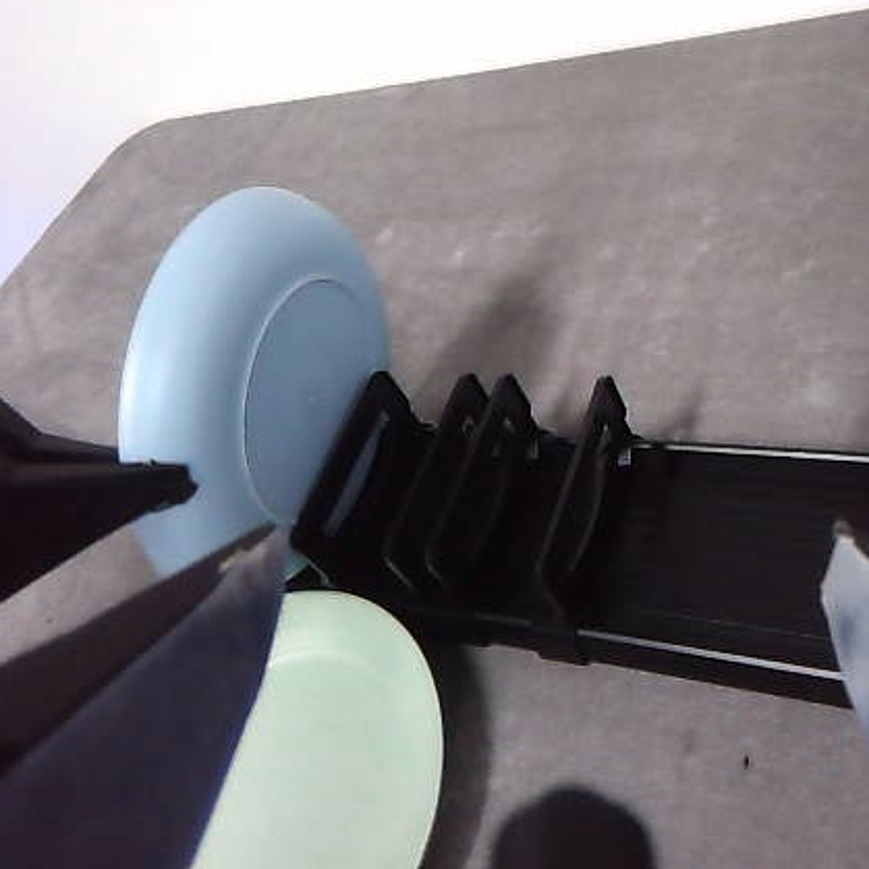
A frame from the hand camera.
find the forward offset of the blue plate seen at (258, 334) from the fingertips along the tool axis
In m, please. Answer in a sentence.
The axial distance from the jaws to the blue plate seen at (258, 334) is 0.260 m.

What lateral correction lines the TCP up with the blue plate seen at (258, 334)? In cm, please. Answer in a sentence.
Compared with the fingertips, the blue plate seen at (258, 334) sits off to the side by 12.6 cm to the left.

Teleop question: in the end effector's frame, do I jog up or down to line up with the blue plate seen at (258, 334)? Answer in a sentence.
In the gripper frame, the vertical direction toward the blue plate seen at (258, 334) is down.

